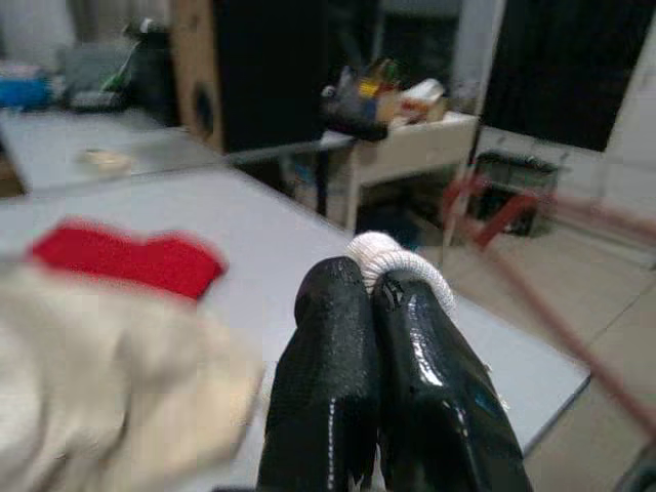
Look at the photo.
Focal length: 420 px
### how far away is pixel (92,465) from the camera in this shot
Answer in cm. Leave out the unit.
22.1

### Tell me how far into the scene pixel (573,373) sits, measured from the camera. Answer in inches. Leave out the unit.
14.0

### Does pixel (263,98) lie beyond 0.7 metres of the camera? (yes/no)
yes

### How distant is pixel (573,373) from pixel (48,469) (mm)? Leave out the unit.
378

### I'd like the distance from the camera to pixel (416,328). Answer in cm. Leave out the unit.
6.7

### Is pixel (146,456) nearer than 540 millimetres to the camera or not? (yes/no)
yes

